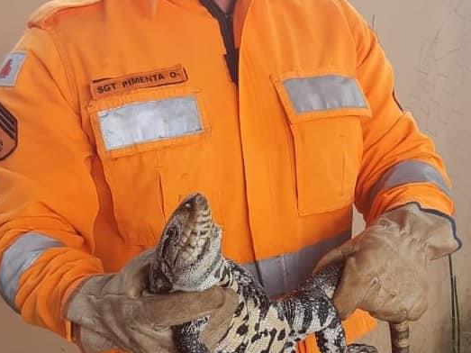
<question>Before I do anything, I need to know how wide the chest pocket located at [151, 156] is.</question>
<answer>0.15m</answer>
